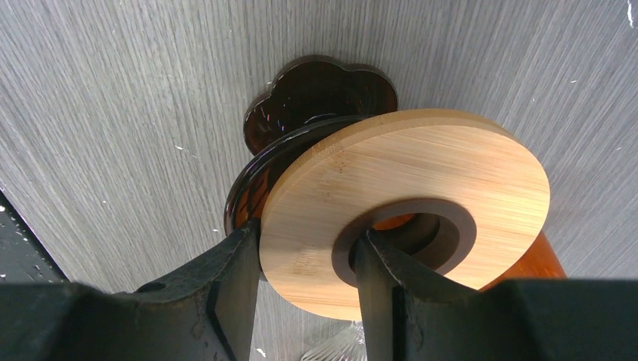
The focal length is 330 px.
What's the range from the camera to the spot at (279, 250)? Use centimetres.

Looks like 13.0 cm.

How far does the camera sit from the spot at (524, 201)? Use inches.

I'd say 4.9 in.

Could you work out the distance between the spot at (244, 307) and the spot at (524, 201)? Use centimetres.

Around 11.1 cm.

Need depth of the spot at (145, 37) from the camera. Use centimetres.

That's 16.0 cm.

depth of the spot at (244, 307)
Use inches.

Depth: 4.2 in.

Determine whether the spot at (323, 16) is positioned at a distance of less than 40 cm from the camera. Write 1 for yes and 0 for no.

1

